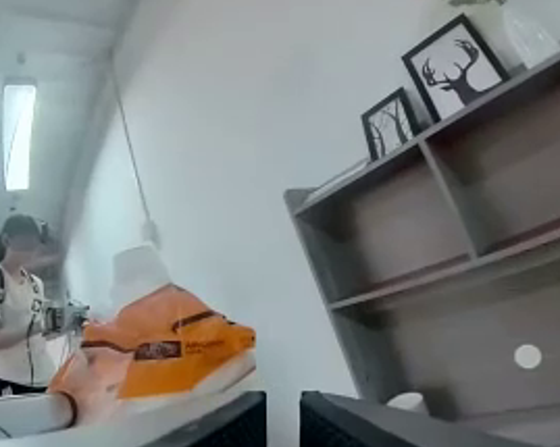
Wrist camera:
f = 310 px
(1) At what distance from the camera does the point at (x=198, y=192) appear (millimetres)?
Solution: Its depth is about 1288 mm.
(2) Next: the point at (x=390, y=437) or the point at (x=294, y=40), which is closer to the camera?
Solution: Pretty sure it's the point at (x=390, y=437).
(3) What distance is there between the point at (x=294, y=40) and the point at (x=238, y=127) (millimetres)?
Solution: I'd say 351 mm.
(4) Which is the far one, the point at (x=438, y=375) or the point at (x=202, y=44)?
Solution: The point at (x=202, y=44), by depth.
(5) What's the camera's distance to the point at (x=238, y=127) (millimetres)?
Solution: Close to 1070 mm.
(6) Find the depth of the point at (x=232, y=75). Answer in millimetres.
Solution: Approximately 1083 mm.
